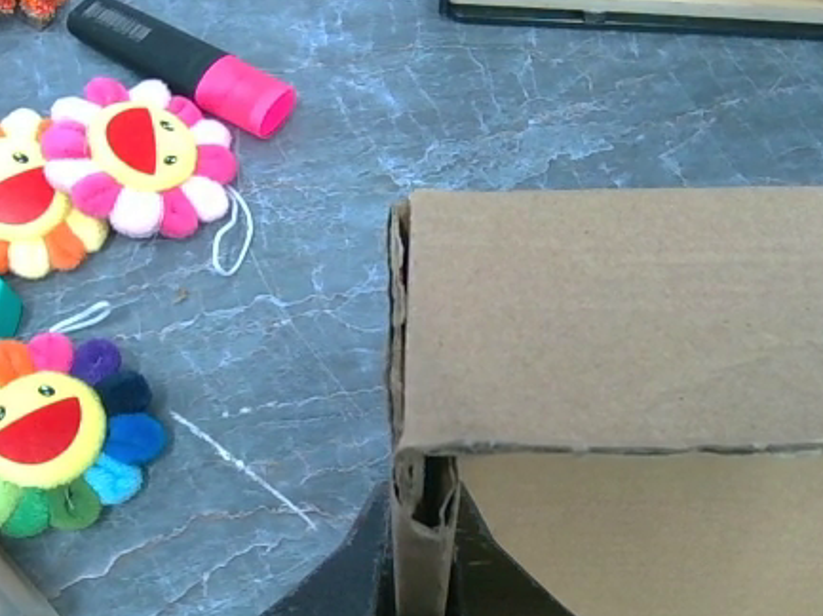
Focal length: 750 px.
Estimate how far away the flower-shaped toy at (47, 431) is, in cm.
25.9
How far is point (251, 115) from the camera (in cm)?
29.9
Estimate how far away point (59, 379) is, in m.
0.25
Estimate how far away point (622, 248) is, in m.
0.11
